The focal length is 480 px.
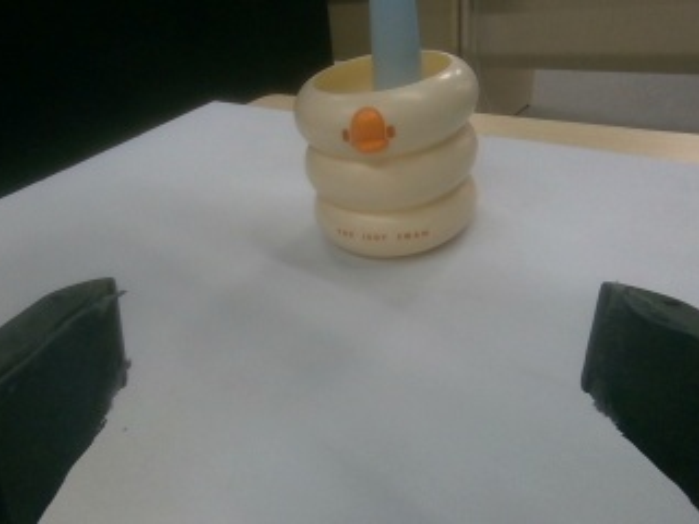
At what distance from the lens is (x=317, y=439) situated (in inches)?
7.77

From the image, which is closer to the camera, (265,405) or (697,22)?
(265,405)

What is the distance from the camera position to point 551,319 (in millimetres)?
237

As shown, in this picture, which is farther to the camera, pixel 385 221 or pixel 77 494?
pixel 385 221

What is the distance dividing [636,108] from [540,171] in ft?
6.87

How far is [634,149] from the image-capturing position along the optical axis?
0.40m

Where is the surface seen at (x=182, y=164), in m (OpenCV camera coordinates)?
(-0.171, -0.099, 0.472)

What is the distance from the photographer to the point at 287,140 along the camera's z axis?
0.48 meters

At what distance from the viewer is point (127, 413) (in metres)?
0.22

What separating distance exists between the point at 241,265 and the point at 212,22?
0.76m

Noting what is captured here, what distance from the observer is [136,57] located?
77.7 centimetres

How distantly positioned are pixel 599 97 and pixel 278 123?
6.757ft

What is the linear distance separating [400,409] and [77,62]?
0.77 metres

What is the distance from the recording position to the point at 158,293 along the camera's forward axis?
11.68 inches

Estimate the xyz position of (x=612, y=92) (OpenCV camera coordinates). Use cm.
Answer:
(112.9, -73.1, 214.5)

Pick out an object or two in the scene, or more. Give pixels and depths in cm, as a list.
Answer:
- holder (387, 153): 24.5 cm

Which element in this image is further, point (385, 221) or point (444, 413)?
point (385, 221)

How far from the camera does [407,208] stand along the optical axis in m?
0.27
